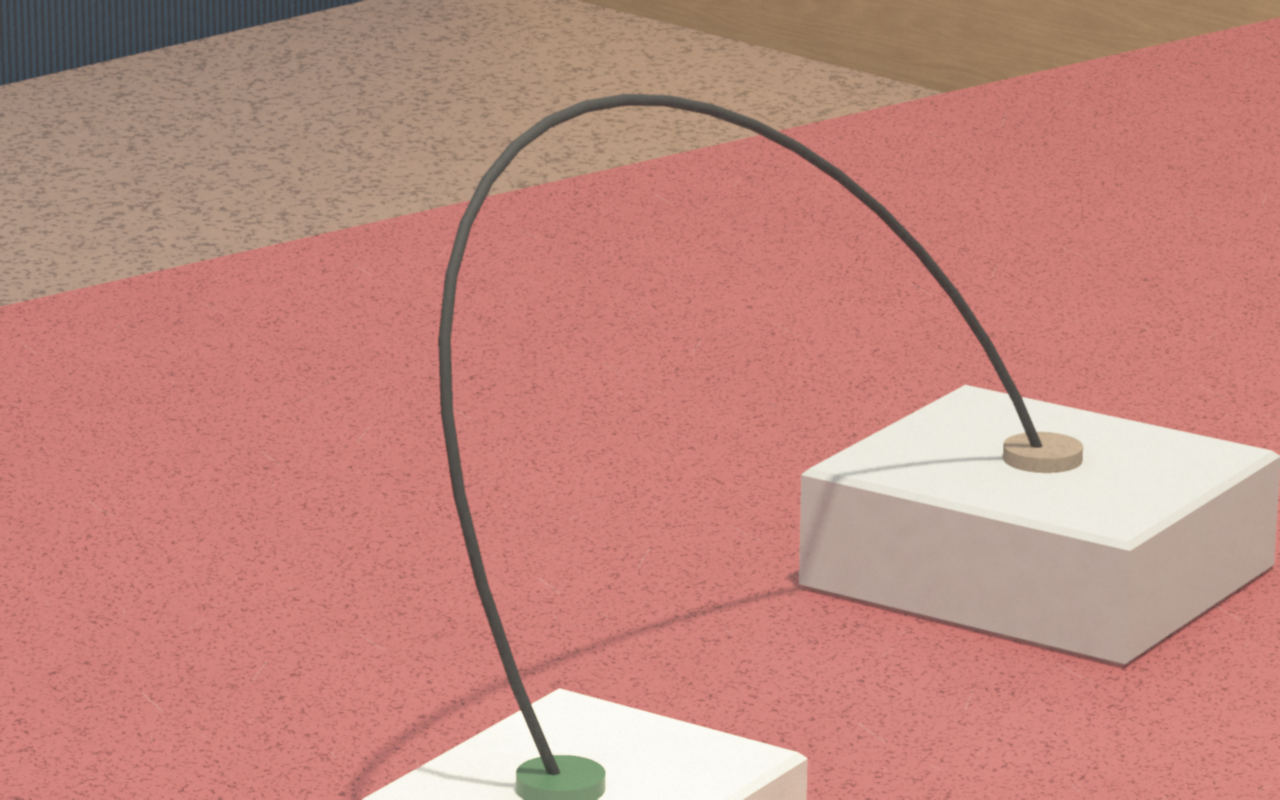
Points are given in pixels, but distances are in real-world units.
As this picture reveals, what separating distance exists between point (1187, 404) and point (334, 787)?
1.467 feet

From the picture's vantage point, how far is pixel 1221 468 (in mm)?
1487

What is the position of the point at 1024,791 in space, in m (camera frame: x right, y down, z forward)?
(0.112, 0.114, 1.348)

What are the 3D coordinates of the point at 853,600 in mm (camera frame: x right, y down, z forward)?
(68, 64, 1489)

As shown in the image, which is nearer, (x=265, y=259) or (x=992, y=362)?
(x=992, y=362)

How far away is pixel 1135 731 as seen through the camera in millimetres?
1391

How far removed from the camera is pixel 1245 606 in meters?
1.487

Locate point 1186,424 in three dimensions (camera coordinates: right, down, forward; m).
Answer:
(0.194, 0.009, 1.652)

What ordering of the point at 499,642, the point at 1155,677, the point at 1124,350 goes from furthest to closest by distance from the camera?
the point at 1124,350 → the point at 1155,677 → the point at 499,642

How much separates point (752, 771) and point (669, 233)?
1.950ft

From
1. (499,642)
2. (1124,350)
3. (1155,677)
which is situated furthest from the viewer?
(1124,350)

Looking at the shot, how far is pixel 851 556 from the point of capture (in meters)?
1.482

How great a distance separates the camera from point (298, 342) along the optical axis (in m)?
1.731

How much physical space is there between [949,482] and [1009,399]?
85mm

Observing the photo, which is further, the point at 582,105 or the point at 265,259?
the point at 265,259

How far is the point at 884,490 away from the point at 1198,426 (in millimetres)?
219

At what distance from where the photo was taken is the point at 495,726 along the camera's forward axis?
1324 mm

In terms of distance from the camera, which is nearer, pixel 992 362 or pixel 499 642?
pixel 499 642

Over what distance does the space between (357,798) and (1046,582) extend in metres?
0.239

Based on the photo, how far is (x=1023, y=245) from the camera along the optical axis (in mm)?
1853

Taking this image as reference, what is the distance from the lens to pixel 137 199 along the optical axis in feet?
14.224

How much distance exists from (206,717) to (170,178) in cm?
303.8

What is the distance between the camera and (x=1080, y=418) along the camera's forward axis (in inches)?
60.32
